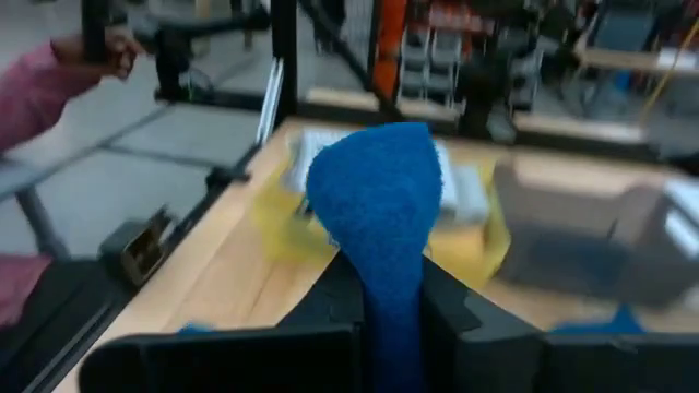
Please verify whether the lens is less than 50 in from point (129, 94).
no
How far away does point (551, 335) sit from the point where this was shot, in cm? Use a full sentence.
Relative to the camera, point (551, 335) sits at a depth of 3.6 cm.
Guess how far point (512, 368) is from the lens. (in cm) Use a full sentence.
Along the camera's viewing axis, point (512, 368) is 4.2 cm out.
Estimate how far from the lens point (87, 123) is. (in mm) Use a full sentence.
The camera sees point (87, 123) at a depth of 2373 mm.
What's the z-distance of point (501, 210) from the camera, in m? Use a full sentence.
Point (501, 210) sits 0.455 m from the camera.
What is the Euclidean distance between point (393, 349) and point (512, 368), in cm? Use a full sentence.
Point (393, 349) and point (512, 368) are 3.6 cm apart.
